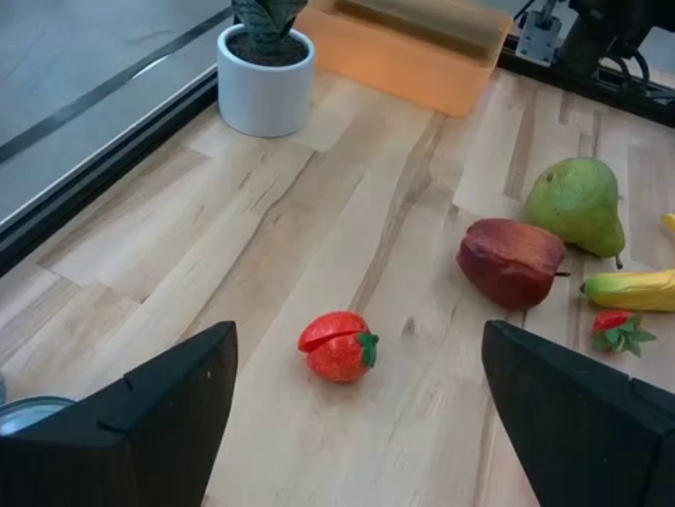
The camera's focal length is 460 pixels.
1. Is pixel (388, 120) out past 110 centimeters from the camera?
no
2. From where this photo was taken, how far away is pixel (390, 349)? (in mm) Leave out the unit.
330
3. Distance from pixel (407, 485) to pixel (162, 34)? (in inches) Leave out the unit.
97.0
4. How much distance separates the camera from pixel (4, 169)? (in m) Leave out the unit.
1.492
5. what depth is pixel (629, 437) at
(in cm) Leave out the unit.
6.3
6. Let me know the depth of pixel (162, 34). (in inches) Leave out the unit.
87.1
